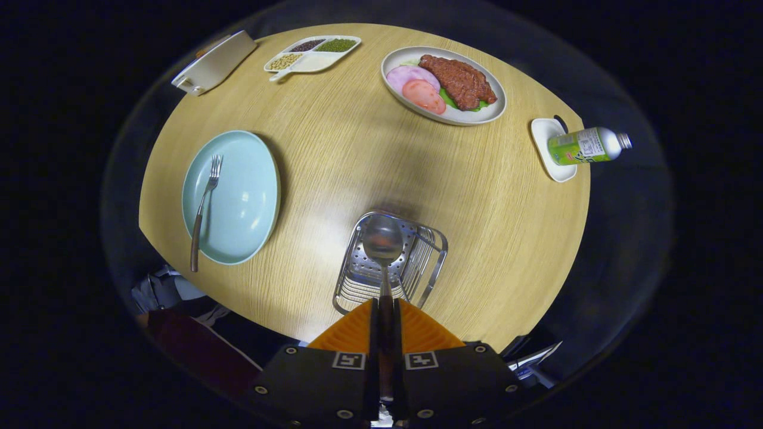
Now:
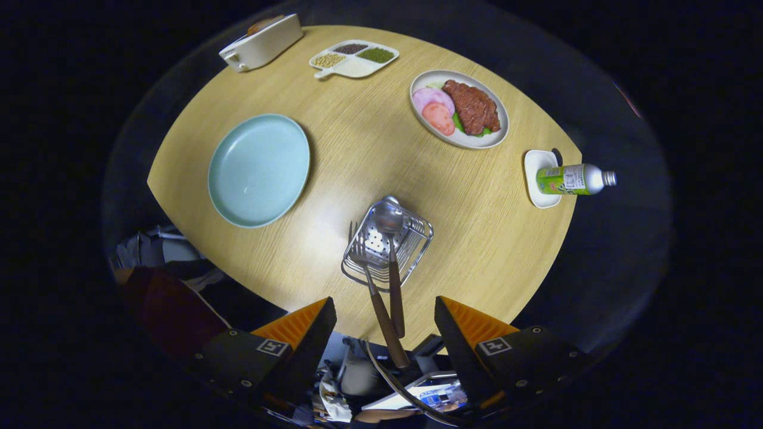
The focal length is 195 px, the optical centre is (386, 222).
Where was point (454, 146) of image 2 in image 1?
[450, 125]
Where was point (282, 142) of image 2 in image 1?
[245, 161]
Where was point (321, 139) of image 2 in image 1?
[289, 147]
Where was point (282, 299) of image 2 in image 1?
[293, 331]
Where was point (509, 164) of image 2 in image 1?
[517, 137]
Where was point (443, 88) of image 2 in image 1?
[420, 64]
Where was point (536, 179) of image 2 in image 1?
[549, 150]
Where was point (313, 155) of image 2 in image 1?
[282, 169]
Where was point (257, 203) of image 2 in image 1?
[235, 235]
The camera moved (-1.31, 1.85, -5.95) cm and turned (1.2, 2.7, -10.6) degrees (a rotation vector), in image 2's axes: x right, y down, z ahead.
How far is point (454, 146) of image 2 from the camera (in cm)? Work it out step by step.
In image 1: (450, 125)
Lens distortion: too large to triangulate
Depth by eye ≈ 30.5 cm
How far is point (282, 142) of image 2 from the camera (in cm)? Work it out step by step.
In image 1: (245, 161)
Lens distortion: too large to triangulate
Depth by eye ≈ 26.6 cm
